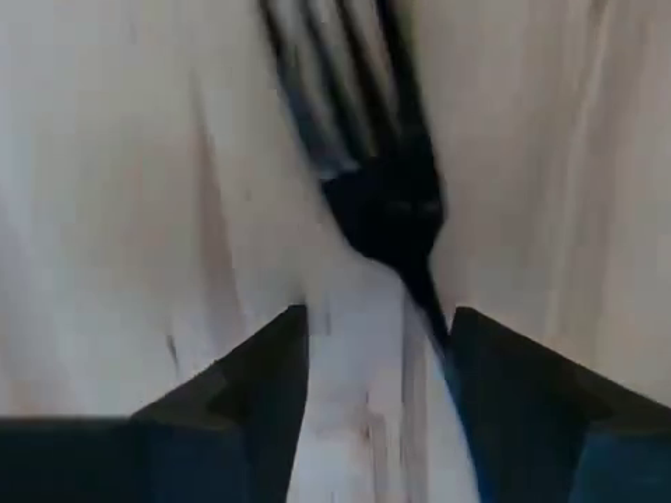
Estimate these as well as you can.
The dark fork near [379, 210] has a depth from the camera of 10.1 centimetres.
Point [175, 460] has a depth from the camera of 3.8 centimetres.
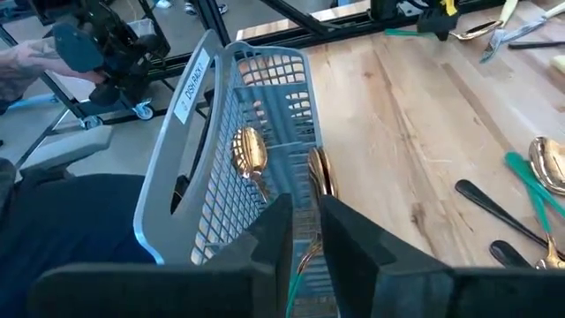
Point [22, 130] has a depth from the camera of 220.3 centimetres.
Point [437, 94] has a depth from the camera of 43.1 centimetres.
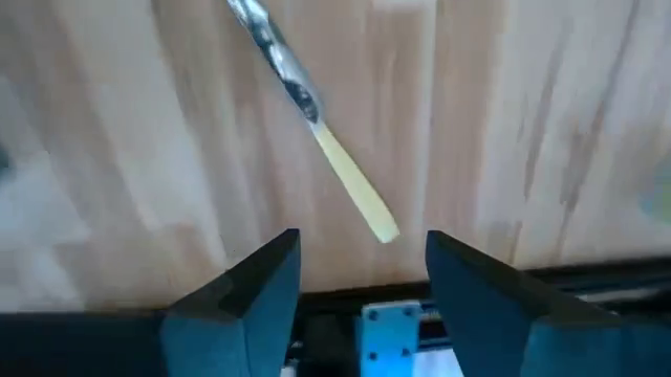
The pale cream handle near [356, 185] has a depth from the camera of 24.5 centimetres.
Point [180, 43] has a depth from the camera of 20.3 centimetres.
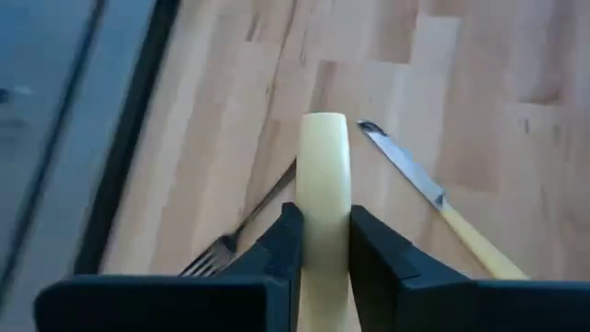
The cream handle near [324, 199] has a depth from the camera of 10.1 centimetres.
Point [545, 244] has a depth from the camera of 23.8 centimetres.
